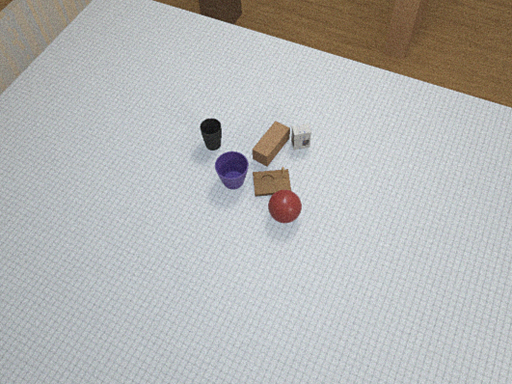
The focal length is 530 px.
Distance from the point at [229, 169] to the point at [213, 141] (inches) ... 2.8 in
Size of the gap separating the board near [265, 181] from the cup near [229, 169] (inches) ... 0.7 in
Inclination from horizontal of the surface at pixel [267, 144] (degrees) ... 0°
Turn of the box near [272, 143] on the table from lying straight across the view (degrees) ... 56°
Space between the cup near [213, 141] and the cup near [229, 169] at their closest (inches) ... 2.0 in
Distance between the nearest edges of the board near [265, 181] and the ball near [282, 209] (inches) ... 0.8 in
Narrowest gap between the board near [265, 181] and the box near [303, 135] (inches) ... 2.2 in
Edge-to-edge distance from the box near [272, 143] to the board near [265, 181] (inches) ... 0.6 in
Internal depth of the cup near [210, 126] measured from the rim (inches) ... 2.3 in
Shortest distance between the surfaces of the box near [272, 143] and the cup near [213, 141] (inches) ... 3.0 in
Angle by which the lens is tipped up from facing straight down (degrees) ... 31°
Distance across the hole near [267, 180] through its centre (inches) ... 1.1 in
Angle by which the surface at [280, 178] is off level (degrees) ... 1°
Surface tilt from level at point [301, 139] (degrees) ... 90°
